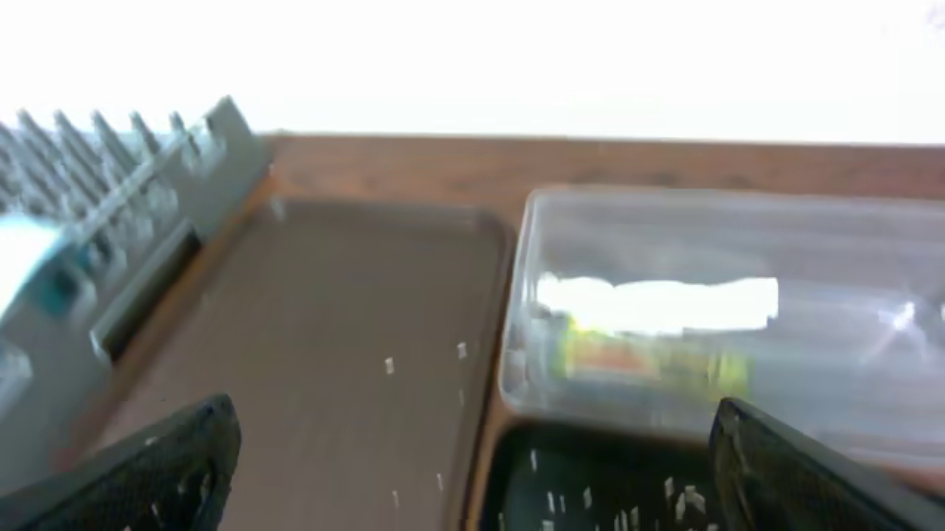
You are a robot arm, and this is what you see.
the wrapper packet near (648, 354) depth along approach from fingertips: 21.7 centimetres
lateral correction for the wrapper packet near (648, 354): 12.9 centimetres to the right
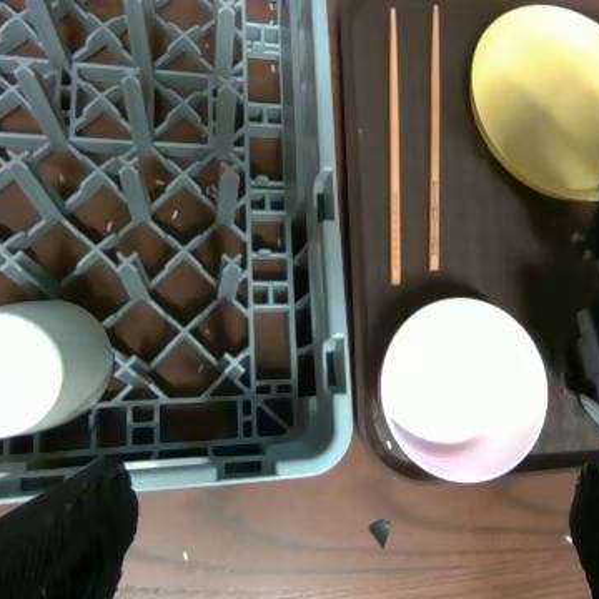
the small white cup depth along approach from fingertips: 12.8 centimetres
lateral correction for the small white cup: 14.6 centimetres to the left
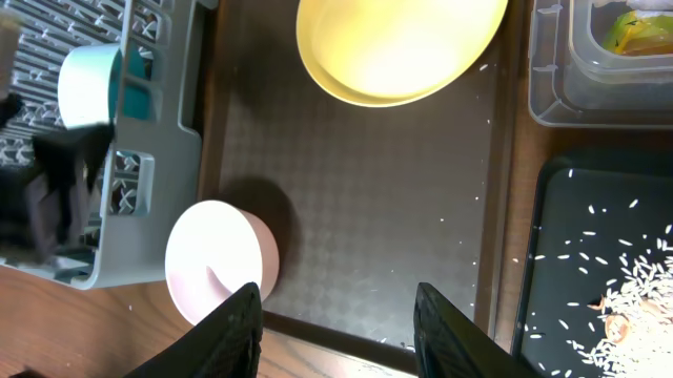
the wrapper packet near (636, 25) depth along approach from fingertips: 16.6 centimetres
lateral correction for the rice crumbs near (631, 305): 19.4 centimetres to the right
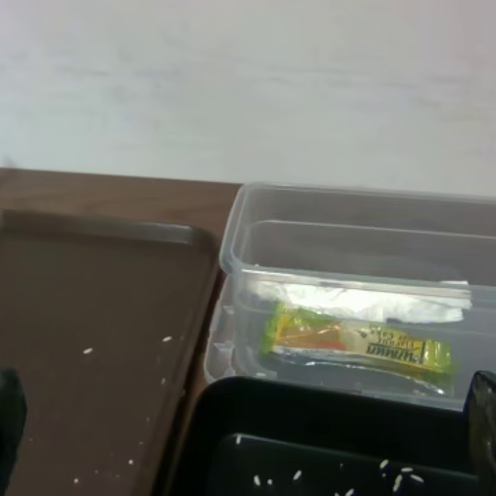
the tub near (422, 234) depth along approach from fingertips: 26.9 centimetres
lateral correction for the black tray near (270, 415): 1.9 centimetres to the right
